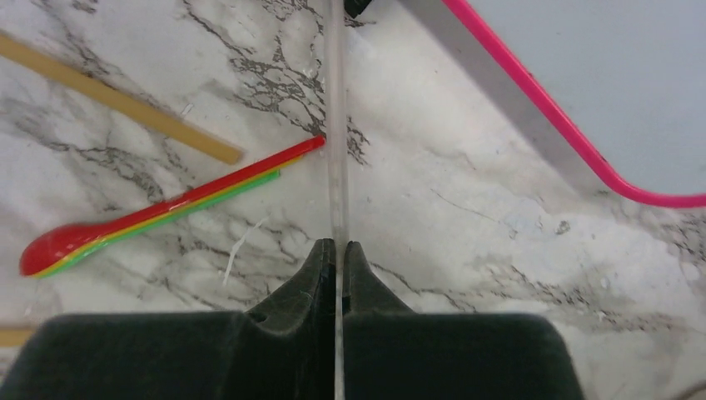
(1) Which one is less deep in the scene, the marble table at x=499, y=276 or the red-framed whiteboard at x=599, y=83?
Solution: The red-framed whiteboard is closest.
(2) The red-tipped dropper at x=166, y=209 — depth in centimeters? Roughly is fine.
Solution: The camera is 16 centimeters from the red-tipped dropper at x=166, y=209.
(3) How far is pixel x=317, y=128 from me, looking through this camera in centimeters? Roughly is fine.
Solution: Estimated at 16 centimeters.
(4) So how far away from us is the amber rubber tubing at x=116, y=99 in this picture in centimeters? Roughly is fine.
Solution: 15 centimeters or so.
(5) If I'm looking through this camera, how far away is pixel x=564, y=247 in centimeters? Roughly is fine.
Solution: About 18 centimeters.
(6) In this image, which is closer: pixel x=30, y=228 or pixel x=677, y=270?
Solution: pixel x=30, y=228
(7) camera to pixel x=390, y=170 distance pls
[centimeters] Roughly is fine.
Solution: 16 centimeters, roughly.
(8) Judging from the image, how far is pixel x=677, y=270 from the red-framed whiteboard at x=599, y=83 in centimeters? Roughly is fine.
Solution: Best guess: 14 centimeters.
